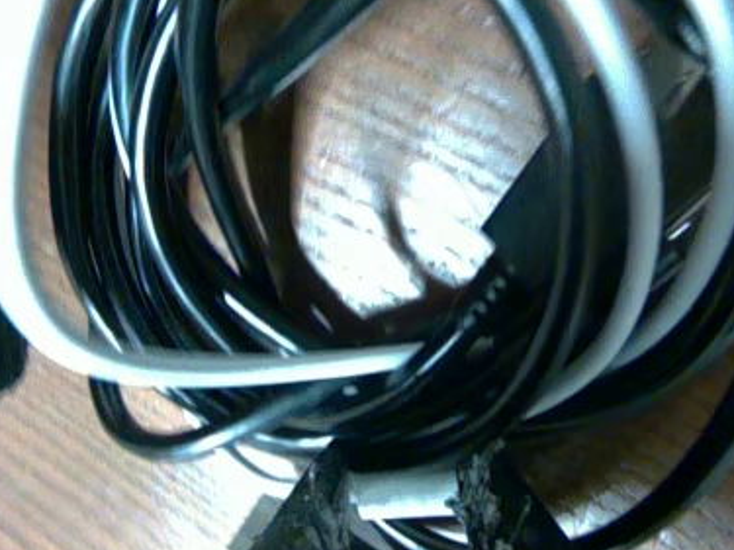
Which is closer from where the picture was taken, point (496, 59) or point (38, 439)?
point (496, 59)

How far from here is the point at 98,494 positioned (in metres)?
0.138

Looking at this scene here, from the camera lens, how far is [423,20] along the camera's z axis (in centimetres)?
8.2

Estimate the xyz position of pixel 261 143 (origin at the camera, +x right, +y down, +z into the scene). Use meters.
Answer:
(-0.016, -0.020, 0.097)

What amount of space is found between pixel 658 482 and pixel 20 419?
0.129 meters

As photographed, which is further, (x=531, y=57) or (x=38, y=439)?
(x=38, y=439)

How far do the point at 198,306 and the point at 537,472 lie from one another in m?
0.057

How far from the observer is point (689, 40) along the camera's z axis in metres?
0.070

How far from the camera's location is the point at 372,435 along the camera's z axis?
0.095 metres

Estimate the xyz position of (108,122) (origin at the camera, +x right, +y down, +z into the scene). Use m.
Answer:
(-0.038, -0.022, 0.095)

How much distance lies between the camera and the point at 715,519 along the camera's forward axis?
85 mm

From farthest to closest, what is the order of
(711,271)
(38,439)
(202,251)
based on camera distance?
1. (38,439)
2. (202,251)
3. (711,271)

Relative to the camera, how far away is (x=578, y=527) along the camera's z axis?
0.094m

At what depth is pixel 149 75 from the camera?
3.50 inches

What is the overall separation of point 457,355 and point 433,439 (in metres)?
0.014

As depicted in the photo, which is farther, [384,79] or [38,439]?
[38,439]

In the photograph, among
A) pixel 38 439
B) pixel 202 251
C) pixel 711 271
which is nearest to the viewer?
pixel 711 271

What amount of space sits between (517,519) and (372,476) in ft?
0.106

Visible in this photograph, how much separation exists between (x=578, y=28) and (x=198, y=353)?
0.069 meters

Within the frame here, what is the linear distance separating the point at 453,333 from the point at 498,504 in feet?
0.076

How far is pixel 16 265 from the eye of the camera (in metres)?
0.087

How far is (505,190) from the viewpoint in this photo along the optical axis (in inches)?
3.25

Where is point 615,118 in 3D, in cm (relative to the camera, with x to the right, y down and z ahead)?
(2.9, -1.8, 7.2)
